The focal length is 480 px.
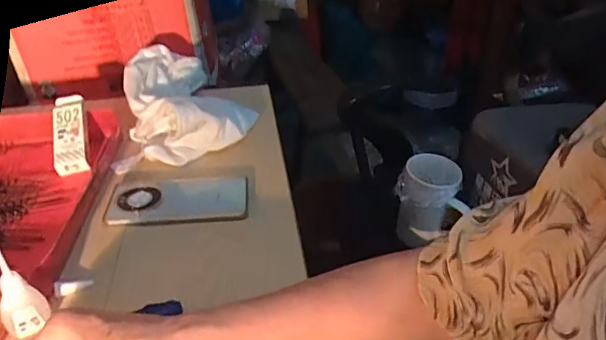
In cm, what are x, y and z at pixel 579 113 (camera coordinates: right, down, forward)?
(47.7, -9.8, 83.7)

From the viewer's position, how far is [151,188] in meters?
0.589

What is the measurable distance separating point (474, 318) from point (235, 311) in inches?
6.82

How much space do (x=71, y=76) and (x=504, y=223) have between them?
0.849 meters

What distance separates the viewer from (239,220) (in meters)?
0.562

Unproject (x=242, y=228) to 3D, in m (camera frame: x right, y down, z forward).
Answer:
(-0.070, 0.068, 0.561)

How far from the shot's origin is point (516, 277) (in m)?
0.276

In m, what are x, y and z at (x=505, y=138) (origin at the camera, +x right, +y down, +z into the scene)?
(0.362, -0.057, 0.866)

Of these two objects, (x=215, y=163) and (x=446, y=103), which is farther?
(x=446, y=103)

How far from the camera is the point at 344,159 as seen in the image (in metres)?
1.702

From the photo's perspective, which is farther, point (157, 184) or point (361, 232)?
point (361, 232)

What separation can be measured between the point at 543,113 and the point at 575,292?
0.678m

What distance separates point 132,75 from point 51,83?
0.308 metres

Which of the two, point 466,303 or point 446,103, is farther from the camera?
point 446,103

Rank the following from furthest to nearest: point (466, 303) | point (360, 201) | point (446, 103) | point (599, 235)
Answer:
point (446, 103)
point (360, 201)
point (466, 303)
point (599, 235)

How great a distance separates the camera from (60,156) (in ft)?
2.074

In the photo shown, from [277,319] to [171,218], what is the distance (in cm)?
23.0

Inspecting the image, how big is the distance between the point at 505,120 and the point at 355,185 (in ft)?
1.980

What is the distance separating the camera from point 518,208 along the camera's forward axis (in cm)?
31.9

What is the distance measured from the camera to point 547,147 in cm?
70.0

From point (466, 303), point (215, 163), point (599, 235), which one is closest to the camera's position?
point (599, 235)

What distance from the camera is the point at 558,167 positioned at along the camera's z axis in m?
0.258

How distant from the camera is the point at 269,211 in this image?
1.900 feet
